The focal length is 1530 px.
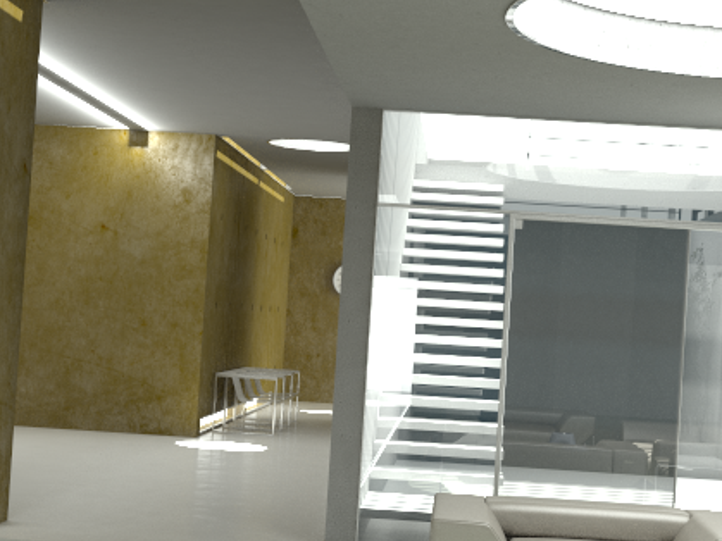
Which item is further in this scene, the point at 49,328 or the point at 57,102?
the point at 49,328

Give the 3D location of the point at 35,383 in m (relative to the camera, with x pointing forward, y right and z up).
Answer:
(16.71, -3.53, -1.23)

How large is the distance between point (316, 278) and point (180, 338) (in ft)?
26.3

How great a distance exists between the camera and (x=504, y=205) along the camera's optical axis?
9326 millimetres

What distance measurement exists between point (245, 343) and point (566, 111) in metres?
11.6

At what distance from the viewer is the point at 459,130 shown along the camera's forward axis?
936cm

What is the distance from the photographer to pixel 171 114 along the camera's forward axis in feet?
50.0

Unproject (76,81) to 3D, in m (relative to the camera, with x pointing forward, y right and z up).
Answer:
(13.37, -2.47, 1.64)

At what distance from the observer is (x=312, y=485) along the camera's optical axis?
1267 centimetres

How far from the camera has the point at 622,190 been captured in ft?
30.4

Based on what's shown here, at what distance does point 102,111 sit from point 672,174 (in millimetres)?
7589

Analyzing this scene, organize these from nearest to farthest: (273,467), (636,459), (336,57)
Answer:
1. (336,57)
2. (636,459)
3. (273,467)

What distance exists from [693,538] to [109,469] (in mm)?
7127

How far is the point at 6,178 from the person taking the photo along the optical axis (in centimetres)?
924

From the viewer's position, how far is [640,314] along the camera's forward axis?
921cm

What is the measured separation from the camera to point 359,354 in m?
9.35

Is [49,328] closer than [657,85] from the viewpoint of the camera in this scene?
No

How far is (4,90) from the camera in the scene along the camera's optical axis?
9106 mm

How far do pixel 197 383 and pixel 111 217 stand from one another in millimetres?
2032

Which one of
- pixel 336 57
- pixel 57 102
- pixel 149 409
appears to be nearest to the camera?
pixel 336 57

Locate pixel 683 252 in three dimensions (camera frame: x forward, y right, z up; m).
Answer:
(9.21, 1.95, 0.11)

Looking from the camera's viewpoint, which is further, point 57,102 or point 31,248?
point 31,248

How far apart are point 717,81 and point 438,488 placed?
3122 millimetres
